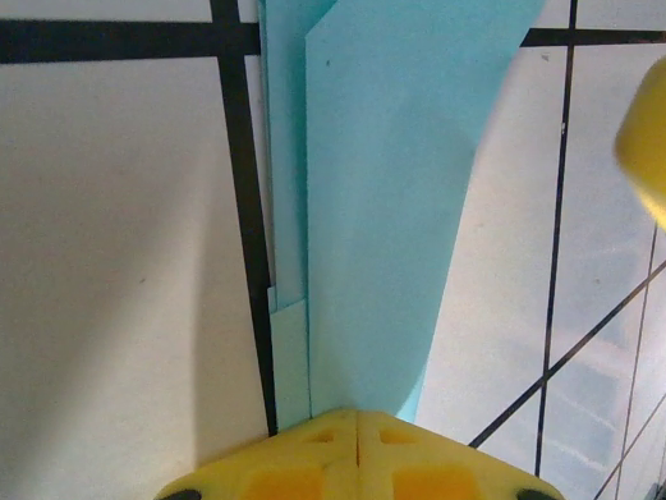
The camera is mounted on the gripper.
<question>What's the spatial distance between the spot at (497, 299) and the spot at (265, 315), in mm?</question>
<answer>72 millimetres</answer>
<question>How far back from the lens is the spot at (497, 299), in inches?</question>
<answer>5.0 inches</answer>
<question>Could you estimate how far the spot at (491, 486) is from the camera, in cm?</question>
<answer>6.4 centimetres</answer>
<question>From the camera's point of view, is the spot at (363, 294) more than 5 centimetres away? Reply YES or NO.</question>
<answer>YES</answer>
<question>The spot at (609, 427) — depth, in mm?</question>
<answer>227 millimetres</answer>
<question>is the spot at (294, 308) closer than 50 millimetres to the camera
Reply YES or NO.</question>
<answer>NO</answer>
